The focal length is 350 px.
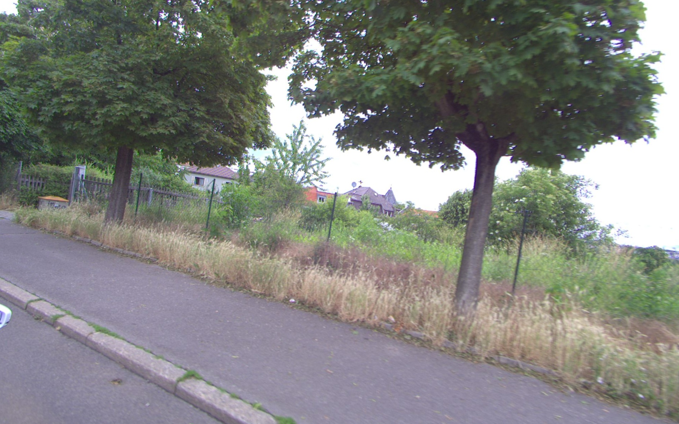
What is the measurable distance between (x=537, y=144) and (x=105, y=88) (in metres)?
6.50

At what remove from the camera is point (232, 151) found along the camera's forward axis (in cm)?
788

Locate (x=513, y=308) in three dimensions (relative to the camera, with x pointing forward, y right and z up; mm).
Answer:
(4473, 2238, -1199)

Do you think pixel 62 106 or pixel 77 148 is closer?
pixel 62 106

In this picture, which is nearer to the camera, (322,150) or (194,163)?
(194,163)

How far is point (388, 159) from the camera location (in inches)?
233

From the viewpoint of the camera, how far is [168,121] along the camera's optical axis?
274 inches

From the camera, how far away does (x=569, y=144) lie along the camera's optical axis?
3420mm

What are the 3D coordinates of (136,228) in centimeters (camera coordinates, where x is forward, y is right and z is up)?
(800, -461, -37)

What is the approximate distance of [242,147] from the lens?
773 cm

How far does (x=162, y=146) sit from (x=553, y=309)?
682 cm

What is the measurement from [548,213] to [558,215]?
2.76m

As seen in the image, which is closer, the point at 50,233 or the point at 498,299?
the point at 498,299

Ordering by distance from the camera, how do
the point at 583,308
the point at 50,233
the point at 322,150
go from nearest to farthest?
the point at 583,308 → the point at 50,233 → the point at 322,150

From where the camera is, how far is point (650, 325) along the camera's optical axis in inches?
161

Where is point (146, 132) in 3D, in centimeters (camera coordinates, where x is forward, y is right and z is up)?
(631, -344, 136)

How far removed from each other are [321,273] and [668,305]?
4.79 m

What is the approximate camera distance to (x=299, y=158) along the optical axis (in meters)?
21.2

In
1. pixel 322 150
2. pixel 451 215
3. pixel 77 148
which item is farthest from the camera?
pixel 451 215

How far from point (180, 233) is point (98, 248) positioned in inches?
65.0

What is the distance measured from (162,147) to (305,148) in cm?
1445

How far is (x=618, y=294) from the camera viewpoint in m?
5.17

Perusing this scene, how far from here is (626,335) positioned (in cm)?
414
